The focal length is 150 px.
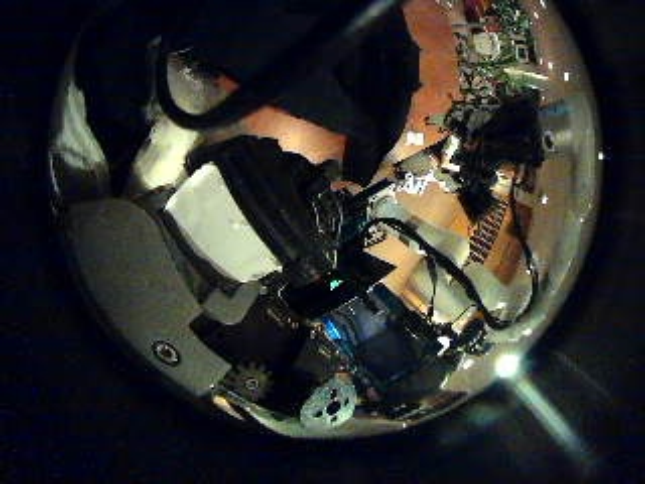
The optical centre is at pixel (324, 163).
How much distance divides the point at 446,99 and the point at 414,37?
29.1 centimetres

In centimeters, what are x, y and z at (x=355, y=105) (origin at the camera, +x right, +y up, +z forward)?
(6.3, 11.7, 29.7)

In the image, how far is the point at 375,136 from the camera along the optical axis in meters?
0.344

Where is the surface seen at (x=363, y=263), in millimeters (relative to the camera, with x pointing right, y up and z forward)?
(139, -357, 475)

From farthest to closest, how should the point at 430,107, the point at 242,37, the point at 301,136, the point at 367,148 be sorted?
1. the point at 430,107
2. the point at 367,148
3. the point at 301,136
4. the point at 242,37

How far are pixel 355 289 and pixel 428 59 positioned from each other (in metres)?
0.752

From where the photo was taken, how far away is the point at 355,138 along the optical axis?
0.320 metres

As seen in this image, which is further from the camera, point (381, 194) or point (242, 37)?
point (381, 194)

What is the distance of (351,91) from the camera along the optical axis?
11.18 inches

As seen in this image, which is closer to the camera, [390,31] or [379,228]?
[390,31]

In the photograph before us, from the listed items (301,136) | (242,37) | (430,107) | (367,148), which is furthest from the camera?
(430,107)

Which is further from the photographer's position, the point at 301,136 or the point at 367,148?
the point at 367,148

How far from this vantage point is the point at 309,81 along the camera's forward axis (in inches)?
9.39

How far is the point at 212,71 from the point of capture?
0.541 ft

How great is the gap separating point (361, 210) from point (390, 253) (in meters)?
2.312

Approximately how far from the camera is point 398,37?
0.976 feet

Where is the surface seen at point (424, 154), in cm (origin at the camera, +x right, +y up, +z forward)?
(59.1, 5.4, 80.7)

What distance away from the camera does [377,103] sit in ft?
1.055

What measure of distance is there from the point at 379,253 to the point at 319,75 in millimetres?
2429

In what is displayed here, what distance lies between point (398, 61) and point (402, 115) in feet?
0.469

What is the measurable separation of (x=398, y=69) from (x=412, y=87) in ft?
0.237

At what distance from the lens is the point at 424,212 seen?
91.65 inches

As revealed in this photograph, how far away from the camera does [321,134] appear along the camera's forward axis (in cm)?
28.7
